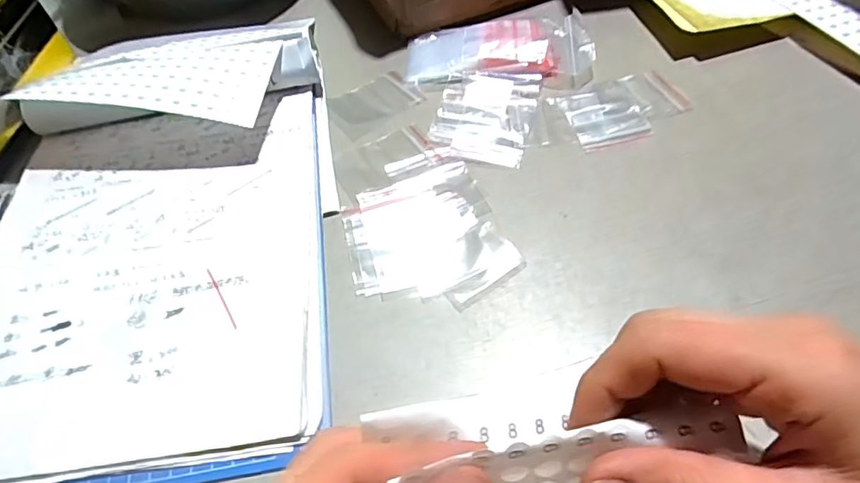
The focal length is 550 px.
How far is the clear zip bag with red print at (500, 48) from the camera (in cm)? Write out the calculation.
Edges: (407, 53), (596, 53)
True span ≈ 15.0 cm
Span in pixels = 596 - 407 = 189 px
Depth = focal length · true span / span in pixels = 550 · 15.0 / 189 = 43.7 cm
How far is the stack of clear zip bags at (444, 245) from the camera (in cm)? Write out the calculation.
Edges: (356, 293), (506, 238)
True span ≈ 9.8 cm
Span in pixels = √((506 - 356)² + (293 - 238)²) = 160 px
Depth = focal length · true span / span in pixels = 550 · 9.8 / 160 = 33.7 cm
